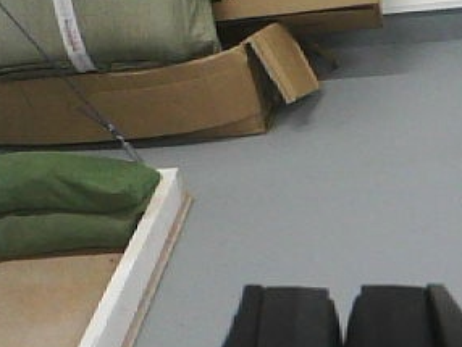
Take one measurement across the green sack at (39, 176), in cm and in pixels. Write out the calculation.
True size ≈ 12.6 cm
Opposite edges: (39, 151), (41, 209)
Size in the image = √((41 − 39)² + (209 − 151)²) = 58 px
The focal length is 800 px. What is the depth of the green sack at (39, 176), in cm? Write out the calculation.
Distance = focal length × true size / size in the image = 800 × 12.6 / 58 = 173.8 cm
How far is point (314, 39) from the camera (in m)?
2.543
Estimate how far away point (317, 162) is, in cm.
198.5
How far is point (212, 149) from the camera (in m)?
2.110
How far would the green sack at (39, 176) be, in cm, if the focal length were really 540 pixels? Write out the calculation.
Distance = focal length × true size / size in the image = 540 × 12.6 / 58 = 117.3 cm
